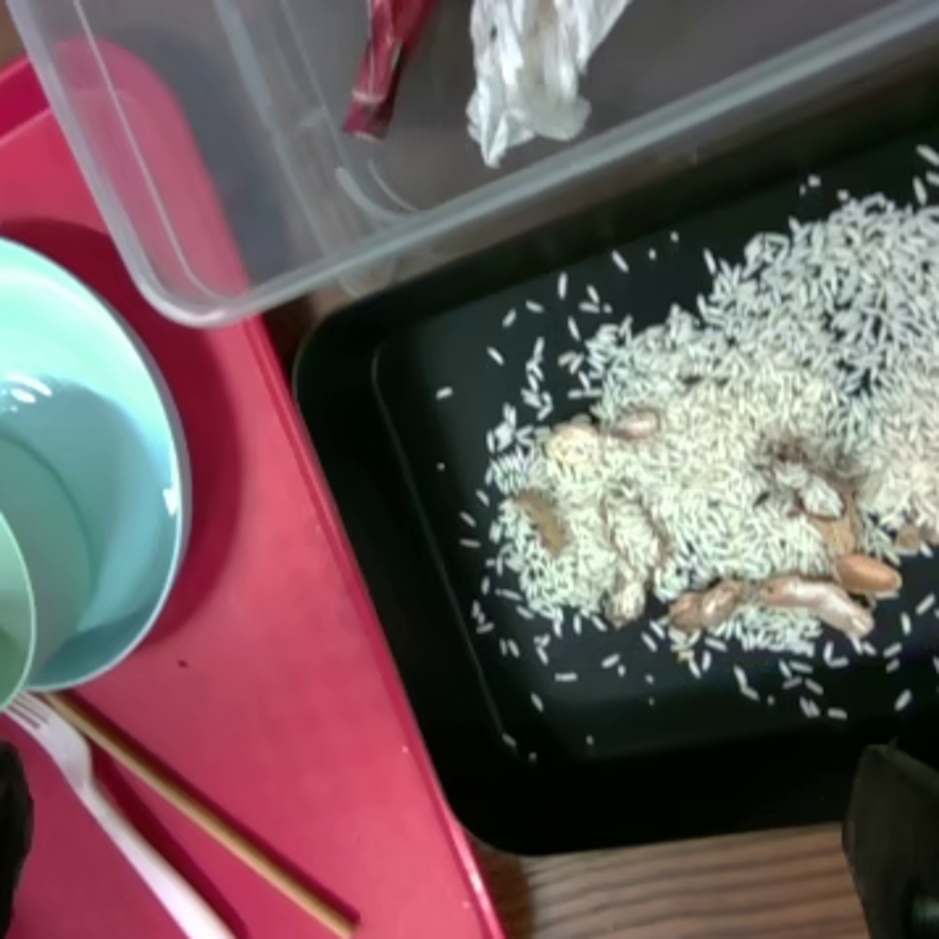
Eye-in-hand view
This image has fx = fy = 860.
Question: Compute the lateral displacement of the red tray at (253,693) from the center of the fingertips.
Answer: left 0.074 m

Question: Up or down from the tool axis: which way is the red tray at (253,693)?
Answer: down

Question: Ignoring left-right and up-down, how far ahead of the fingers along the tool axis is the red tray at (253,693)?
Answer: 0.200 m

